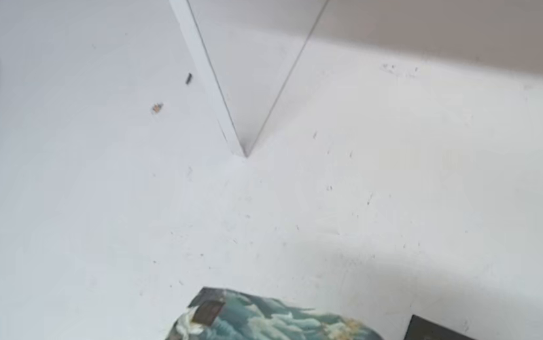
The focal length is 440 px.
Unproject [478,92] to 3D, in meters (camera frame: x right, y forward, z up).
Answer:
(0.153, 0.344, 0.051)

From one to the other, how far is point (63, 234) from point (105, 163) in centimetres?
6.6

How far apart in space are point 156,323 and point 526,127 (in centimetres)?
28.5

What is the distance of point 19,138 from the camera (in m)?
0.40

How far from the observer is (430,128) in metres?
0.33

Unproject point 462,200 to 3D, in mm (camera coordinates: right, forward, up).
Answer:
(126, 296, -21)

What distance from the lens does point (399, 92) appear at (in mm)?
356

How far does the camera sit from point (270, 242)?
0.30 m

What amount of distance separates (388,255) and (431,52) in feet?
0.57

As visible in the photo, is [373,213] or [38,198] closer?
[373,213]

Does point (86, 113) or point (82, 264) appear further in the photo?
point (86, 113)

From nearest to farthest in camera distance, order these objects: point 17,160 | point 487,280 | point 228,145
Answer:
point 487,280 < point 228,145 < point 17,160

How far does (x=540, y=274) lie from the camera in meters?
0.26

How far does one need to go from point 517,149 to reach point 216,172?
0.21 metres

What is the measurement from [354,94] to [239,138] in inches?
3.82

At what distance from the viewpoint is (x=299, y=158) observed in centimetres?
33.7

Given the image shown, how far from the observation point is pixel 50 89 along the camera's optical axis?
43.2 cm

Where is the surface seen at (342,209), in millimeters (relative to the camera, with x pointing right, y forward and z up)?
(49, 306, -28)

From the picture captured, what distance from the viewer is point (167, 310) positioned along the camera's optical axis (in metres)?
0.28

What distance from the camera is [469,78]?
0.35 meters

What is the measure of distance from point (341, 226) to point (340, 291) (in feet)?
0.14

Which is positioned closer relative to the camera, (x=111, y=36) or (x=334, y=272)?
(x=334, y=272)

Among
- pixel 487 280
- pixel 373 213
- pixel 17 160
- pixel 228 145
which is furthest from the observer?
pixel 17 160
